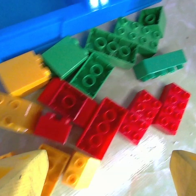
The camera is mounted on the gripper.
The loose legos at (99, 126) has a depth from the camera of 7.1 inches.
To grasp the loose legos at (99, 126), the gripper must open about 1.1 inches.
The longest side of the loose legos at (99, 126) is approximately 2.4 inches.
